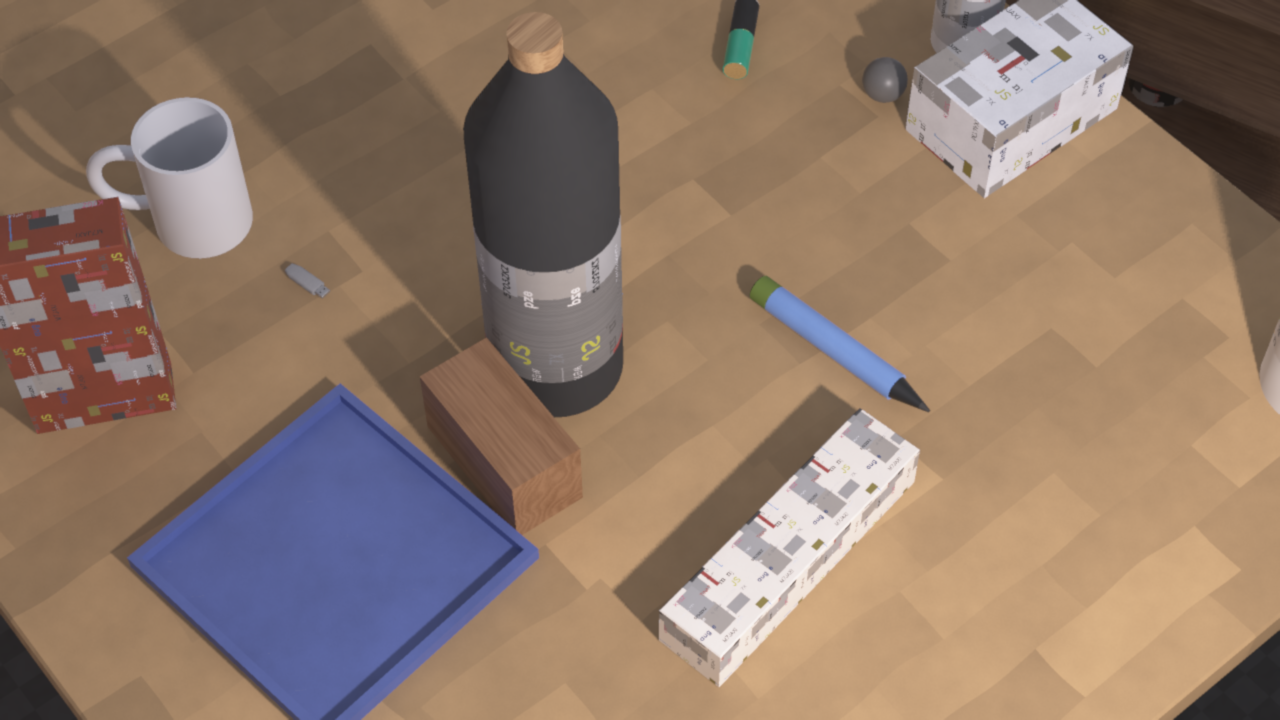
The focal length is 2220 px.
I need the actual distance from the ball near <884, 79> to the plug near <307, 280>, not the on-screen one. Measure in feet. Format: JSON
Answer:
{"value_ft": 1.4}
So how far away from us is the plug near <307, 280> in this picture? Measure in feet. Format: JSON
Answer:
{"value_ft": 4.9}
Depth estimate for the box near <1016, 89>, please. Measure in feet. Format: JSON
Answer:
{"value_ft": 4.9}
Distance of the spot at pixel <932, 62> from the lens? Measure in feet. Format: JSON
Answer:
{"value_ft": 4.9}
